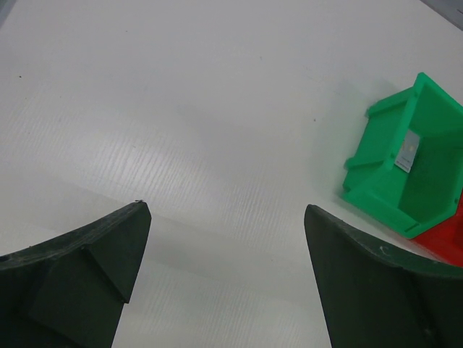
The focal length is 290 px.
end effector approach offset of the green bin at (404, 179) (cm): 17.5
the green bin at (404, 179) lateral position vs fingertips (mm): 250 right
